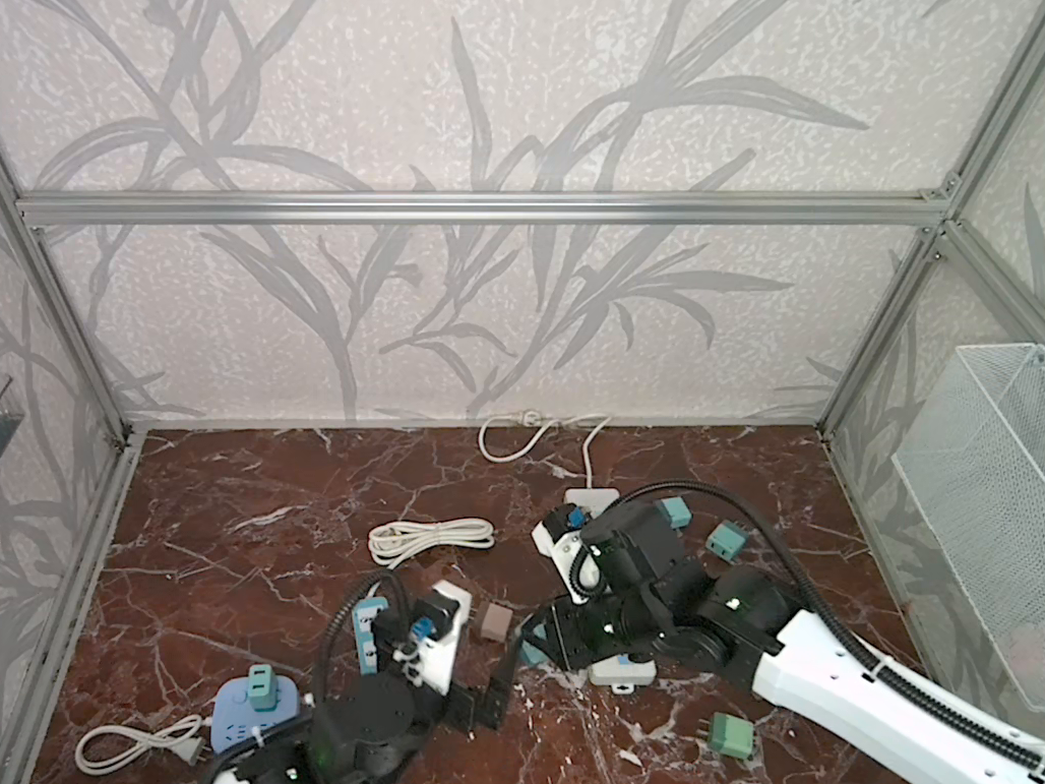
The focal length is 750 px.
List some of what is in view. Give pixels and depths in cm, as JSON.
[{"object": "white cable of long strip", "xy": [604, 419], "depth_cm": 125.6}]
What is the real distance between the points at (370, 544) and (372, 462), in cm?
18.2
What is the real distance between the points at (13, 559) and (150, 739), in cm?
32.5
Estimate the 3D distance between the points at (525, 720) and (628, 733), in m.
0.127
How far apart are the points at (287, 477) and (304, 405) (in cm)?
14.9
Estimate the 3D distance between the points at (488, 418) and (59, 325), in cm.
66.8
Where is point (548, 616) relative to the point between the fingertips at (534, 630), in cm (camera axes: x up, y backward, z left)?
3.2, 10.1, -0.1
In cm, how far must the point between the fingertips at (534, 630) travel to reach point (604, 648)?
12.1
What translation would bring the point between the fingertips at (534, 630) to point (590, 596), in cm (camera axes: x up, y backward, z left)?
5.1, 10.3, -3.8
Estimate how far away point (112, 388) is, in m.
1.220
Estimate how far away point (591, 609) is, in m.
0.675
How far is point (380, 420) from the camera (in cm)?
129.1
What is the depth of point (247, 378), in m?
1.225
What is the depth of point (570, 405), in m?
1.274
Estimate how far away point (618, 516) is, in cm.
61.0
